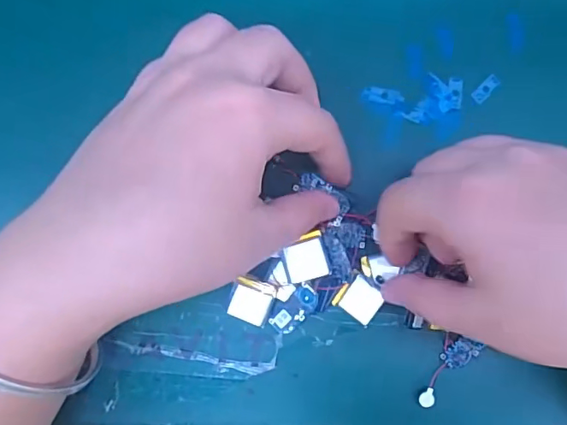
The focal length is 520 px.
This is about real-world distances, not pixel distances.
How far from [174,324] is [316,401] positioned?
81mm

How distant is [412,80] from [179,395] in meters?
0.20

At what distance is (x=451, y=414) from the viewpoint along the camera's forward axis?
0.24 metres

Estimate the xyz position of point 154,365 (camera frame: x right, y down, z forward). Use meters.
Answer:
(-0.063, 0.078, 0.260)

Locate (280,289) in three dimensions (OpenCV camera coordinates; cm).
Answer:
(0.0, 3.9, 25.3)

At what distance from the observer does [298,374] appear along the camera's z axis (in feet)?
0.83

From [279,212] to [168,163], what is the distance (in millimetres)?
47

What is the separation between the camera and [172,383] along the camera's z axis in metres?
0.26

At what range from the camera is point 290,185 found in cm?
25.8

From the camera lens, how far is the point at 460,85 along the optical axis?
26.1 centimetres

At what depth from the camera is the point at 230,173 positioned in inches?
7.30

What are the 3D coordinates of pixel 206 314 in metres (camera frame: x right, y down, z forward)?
(-0.037, 0.053, 0.263)

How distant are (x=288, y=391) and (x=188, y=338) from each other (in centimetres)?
5.7

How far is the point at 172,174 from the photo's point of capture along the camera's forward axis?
182mm

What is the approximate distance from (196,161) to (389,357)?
0.14 m

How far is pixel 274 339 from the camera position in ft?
0.84

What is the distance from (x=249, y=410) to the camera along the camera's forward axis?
10.00 inches

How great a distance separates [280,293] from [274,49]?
10.8cm
